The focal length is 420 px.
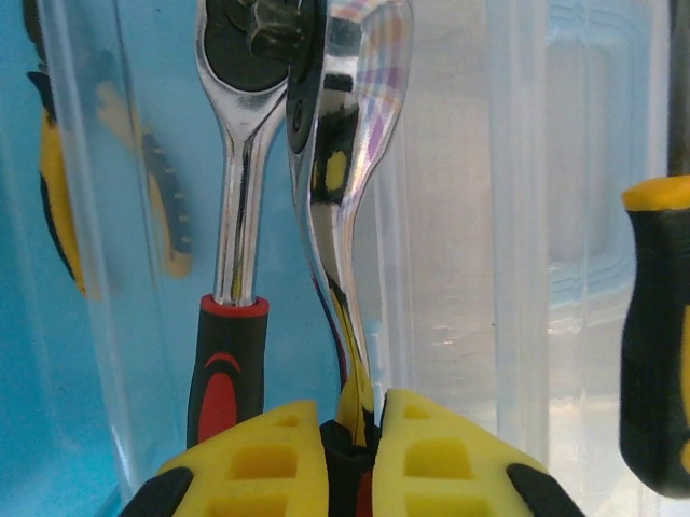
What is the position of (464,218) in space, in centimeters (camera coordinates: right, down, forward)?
(5.5, -1.9, 18.9)

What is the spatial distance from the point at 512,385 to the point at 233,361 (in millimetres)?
149

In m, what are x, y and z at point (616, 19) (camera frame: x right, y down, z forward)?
(0.117, -0.101, 0.177)

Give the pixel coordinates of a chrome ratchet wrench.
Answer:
(336, 206)

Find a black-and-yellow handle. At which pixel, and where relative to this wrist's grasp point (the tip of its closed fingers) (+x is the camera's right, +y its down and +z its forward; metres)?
(652, 345), offset (0.056, -0.019, -0.015)

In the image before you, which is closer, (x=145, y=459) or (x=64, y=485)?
(x=64, y=485)

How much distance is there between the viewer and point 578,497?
0.692 feet

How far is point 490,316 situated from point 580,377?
5.5 cm

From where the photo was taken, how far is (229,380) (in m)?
0.106

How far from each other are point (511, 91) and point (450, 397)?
142mm

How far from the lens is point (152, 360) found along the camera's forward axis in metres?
0.195

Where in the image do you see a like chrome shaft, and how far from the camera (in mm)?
(235, 215), 105 mm

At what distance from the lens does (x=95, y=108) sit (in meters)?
0.178

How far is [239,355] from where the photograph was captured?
106 millimetres

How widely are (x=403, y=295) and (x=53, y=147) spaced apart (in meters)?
0.160

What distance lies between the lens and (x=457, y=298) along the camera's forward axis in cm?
19.4

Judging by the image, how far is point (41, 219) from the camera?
0.185 metres

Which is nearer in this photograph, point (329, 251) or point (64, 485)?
point (329, 251)

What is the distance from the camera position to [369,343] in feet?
0.648
